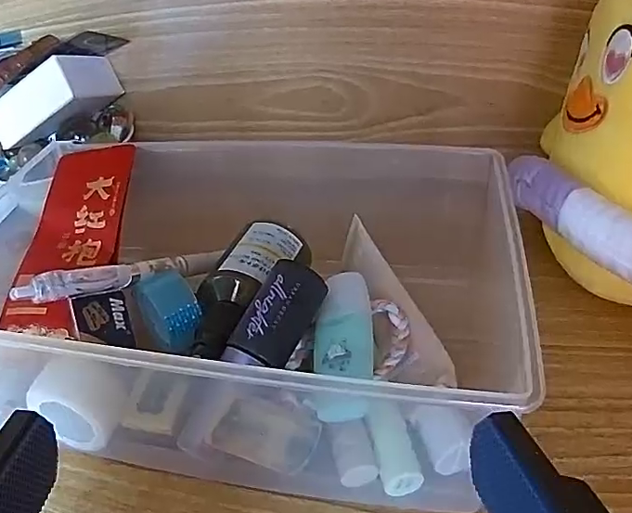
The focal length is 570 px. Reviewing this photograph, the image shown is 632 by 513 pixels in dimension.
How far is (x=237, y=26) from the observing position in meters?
0.36

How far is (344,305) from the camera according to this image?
241 millimetres

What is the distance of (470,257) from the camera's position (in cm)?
30.7

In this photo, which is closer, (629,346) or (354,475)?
(354,475)

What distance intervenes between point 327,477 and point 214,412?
49 millimetres

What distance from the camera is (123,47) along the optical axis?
1.264 ft

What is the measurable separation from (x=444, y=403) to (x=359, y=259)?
0.14 m

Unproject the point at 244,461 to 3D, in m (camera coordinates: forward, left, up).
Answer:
(0.199, 0.025, -0.075)

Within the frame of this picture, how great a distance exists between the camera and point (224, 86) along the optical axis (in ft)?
1.28

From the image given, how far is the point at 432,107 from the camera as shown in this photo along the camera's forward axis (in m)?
0.37

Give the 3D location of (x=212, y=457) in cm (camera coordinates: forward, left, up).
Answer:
(20.2, 3.8, -7.5)

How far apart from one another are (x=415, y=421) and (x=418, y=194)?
0.503 ft

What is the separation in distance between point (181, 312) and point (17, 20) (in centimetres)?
30.5

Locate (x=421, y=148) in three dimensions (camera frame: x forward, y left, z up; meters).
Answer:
(0.281, -0.053, 0.054)

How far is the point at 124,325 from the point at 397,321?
0.12m

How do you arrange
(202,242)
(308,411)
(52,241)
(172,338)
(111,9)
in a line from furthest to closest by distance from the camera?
(111,9) → (202,242) → (52,241) → (172,338) → (308,411)

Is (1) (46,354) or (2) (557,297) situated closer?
(1) (46,354)

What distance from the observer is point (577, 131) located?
252 mm

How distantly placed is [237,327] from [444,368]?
0.09 metres

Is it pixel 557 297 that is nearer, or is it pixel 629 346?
pixel 629 346

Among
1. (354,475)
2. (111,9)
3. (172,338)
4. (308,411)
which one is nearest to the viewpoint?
(308,411)

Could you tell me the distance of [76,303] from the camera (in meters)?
0.25

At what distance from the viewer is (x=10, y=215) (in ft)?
0.91
